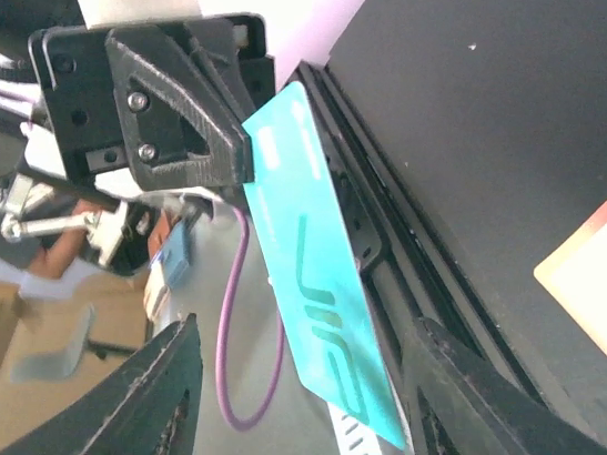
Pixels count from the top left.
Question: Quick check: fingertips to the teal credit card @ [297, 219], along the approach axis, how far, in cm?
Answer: Approx. 2.8cm.

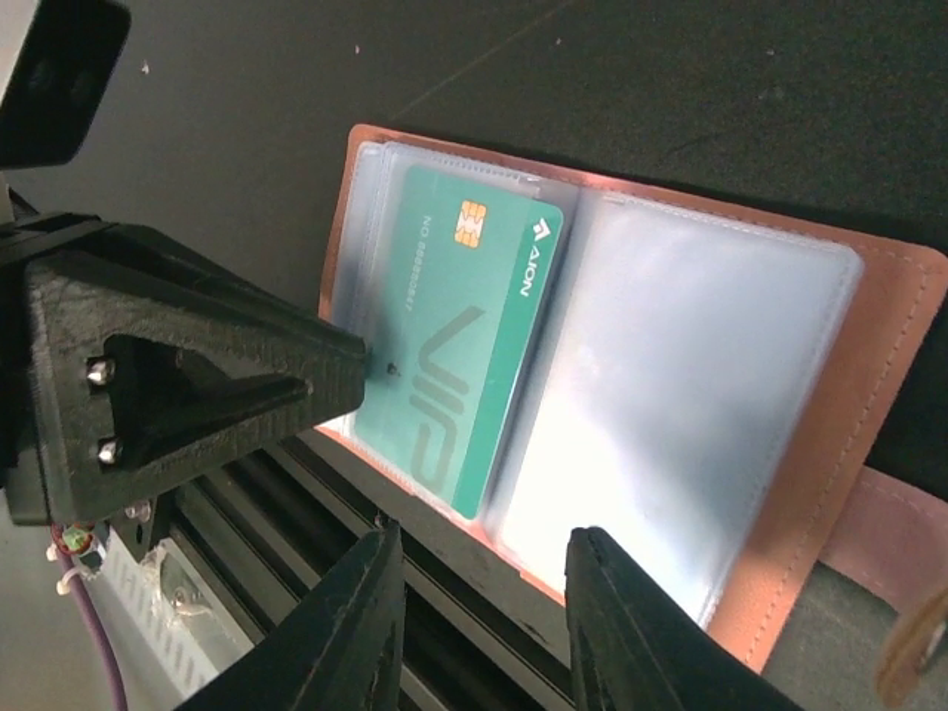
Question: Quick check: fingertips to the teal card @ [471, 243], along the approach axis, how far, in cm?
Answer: Approx. 7.5cm.

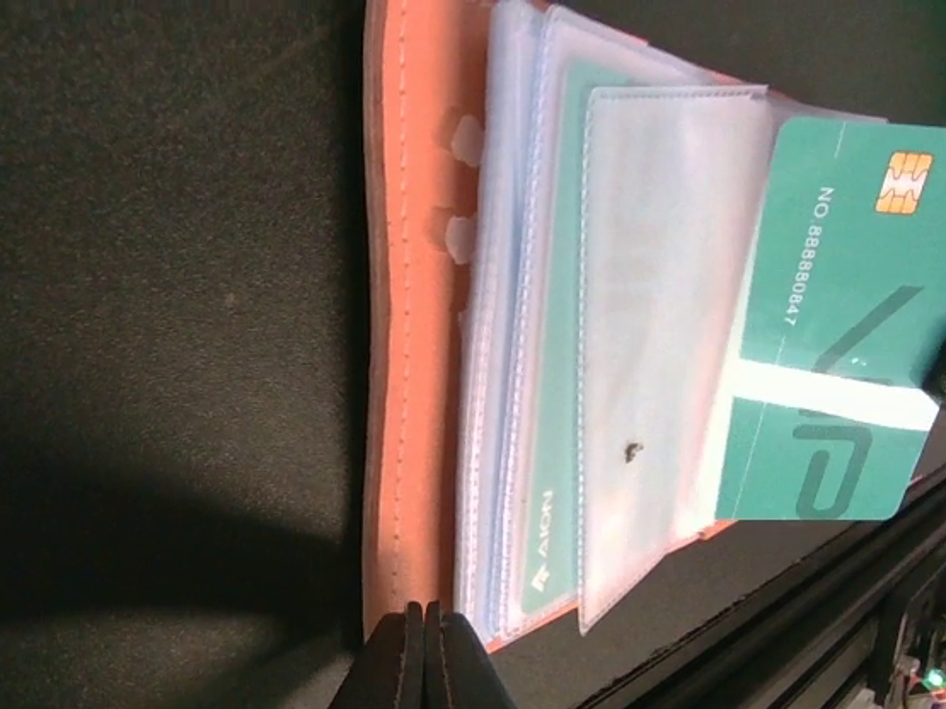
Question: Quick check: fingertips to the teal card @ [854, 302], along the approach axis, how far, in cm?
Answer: Approx. 6.0cm.

